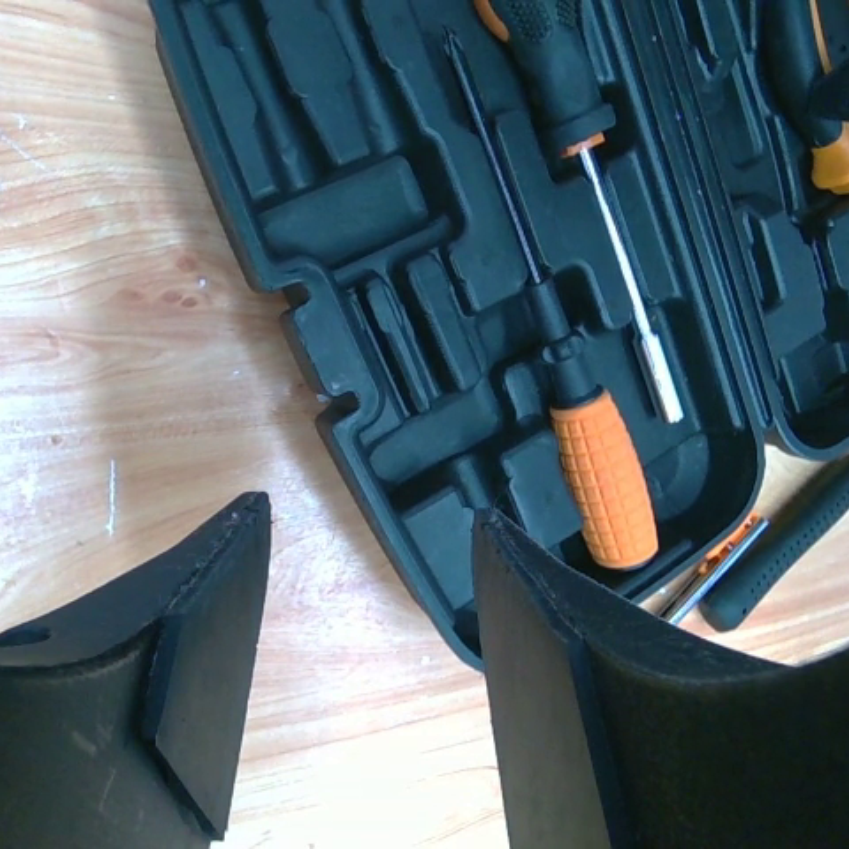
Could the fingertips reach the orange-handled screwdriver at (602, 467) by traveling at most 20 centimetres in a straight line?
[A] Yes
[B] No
A
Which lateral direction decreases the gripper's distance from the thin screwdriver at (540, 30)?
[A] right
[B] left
A
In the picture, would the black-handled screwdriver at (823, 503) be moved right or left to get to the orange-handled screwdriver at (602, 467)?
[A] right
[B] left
B
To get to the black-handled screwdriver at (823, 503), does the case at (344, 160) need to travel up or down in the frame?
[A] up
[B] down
B
